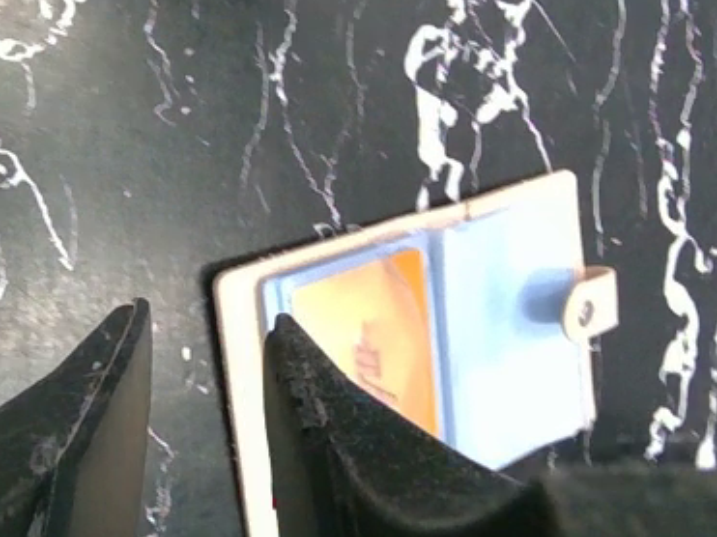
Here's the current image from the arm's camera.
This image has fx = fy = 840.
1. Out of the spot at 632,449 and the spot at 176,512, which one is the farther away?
The spot at 632,449.
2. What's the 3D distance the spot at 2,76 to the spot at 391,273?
13.8 cm.
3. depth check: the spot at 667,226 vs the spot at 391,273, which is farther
The spot at 667,226.
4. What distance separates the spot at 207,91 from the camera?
24.0 cm.
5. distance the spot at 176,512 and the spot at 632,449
22.2 cm.
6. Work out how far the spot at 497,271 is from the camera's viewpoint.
31.2 cm.
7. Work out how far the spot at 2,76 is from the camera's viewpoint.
20.3 cm.
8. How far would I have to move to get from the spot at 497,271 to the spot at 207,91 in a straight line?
12.8 cm.
